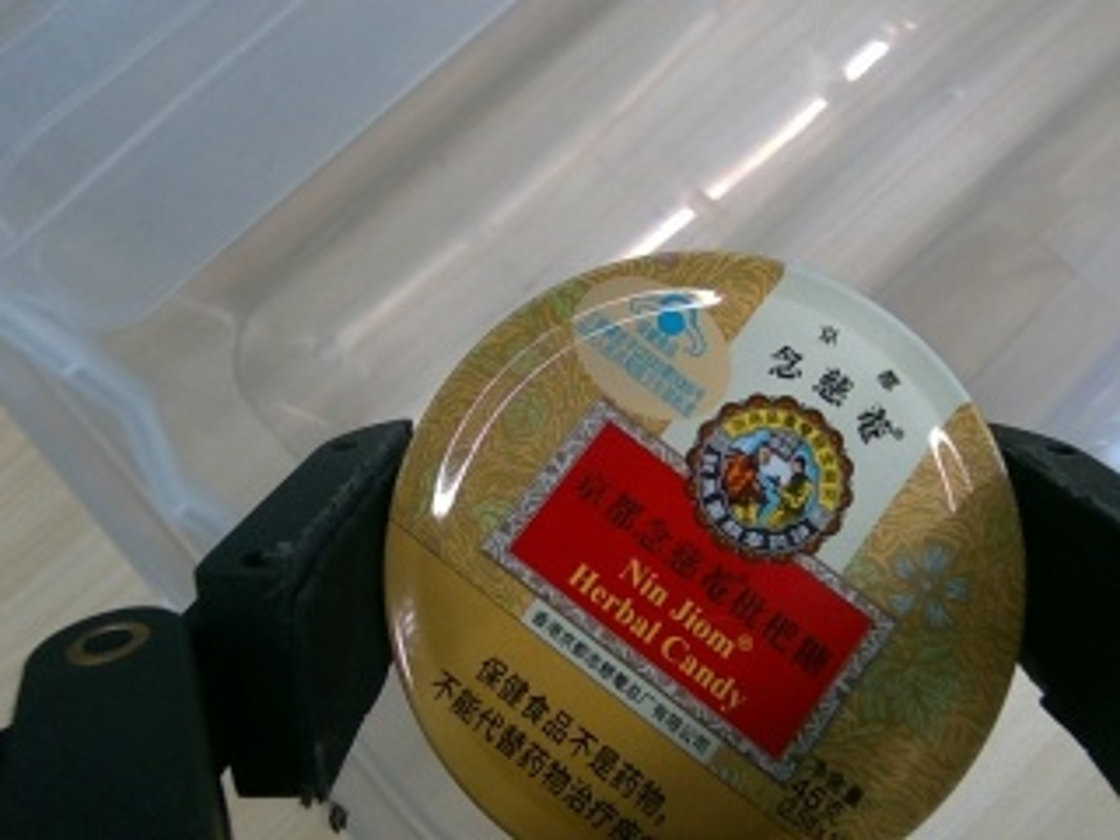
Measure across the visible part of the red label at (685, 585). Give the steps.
True size ≈ 3.5 cm
Opposite edges: (554, 486), (823, 688)
Size in pixels = √((823 − 554)² + (688 − 486)²) = 336 px
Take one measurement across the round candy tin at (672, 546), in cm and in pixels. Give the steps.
True size ≈ 6.7 cm
Opposite edges: (390, 546), (1020, 546)
Size in pixels = 1020 − 390 = 630 px
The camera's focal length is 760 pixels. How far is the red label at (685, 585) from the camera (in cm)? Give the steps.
Distance = focal length × true size / size in pixels = 760 × 3.5 / 336 = 7.9 cm
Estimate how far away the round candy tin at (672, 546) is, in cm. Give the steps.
Distance = focal length × true size / size in pixels = 760 × 6.7 / 630 = 8.1 cm
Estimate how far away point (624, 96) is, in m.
0.25
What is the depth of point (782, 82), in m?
0.25
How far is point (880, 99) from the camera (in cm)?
24.8
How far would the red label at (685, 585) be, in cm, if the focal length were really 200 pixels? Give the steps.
Distance = focal length × true size / size in pixels = 200 × 3.5 / 336 = 2.1 cm
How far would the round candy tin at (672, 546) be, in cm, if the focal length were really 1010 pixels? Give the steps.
Distance = focal length × true size / size in pixels = 1010 × 6.7 / 630 = 10.7 cm
